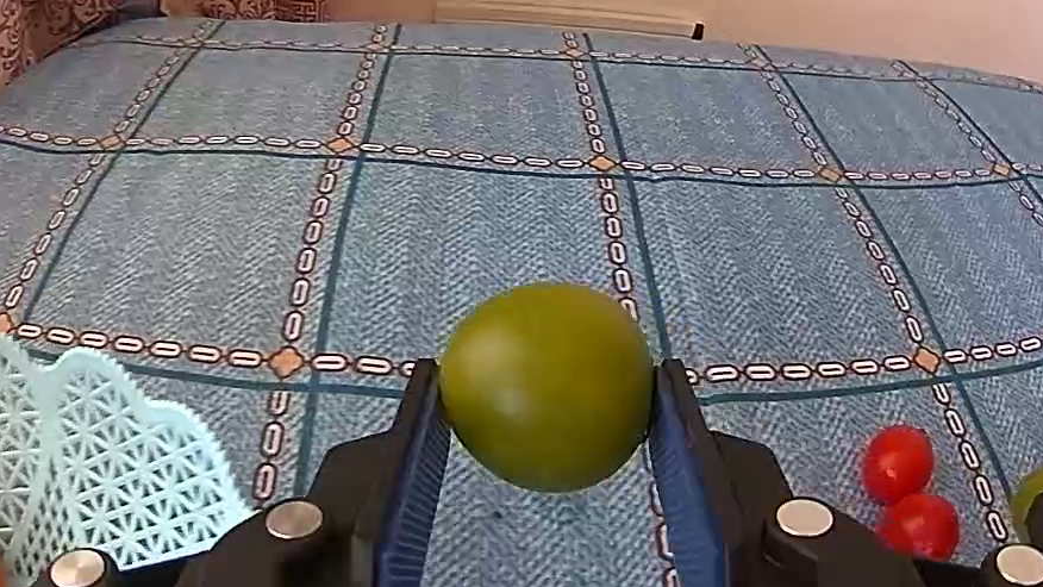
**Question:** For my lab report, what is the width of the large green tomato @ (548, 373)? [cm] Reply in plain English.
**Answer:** Probably around 3.2 centimeters.

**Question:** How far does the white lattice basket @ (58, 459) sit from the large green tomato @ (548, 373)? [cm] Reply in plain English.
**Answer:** ~16.7 centimeters

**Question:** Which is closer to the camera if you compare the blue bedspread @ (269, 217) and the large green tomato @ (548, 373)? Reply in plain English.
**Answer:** The large green tomato, by the look of it.

